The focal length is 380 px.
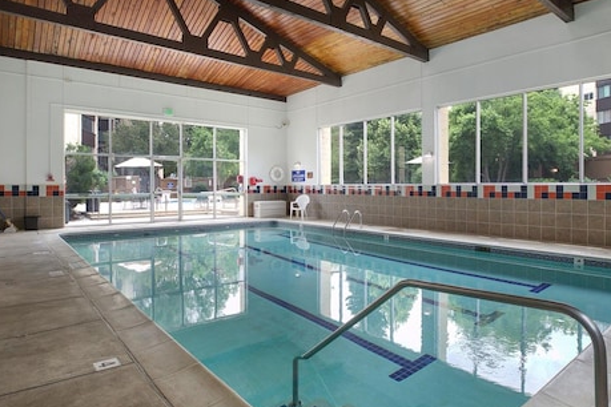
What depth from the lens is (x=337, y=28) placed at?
6.28m

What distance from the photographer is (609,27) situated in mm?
5151

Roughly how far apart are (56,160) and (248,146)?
178 inches

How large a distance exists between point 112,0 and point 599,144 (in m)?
8.65

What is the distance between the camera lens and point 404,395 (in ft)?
7.46

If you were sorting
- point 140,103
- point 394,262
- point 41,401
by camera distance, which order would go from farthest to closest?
point 140,103
point 394,262
point 41,401

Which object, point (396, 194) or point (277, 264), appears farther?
point (396, 194)

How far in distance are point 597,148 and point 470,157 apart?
214 cm

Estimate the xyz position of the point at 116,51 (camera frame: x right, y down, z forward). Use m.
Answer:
(-4.13, -3.40, 8.83)

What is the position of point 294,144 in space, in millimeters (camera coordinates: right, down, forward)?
(-273, -1828, 11687)

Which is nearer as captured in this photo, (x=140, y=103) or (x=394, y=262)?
(x=394, y=262)

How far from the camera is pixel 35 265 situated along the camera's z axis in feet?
15.9

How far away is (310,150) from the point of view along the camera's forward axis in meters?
11.0

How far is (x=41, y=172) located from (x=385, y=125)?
7578 millimetres

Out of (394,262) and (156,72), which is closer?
(394,262)

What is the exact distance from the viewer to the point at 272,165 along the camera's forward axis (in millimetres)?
11836

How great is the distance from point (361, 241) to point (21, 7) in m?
6.68

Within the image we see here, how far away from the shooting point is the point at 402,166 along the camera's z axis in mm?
8564

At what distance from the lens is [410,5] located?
6542 millimetres

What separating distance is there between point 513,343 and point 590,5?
18.3 feet

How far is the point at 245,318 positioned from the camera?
12.1 ft

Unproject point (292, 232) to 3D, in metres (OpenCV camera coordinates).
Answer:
(-0.27, 0.66, 9.12)

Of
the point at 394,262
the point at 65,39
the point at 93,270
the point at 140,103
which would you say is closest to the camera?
the point at 93,270
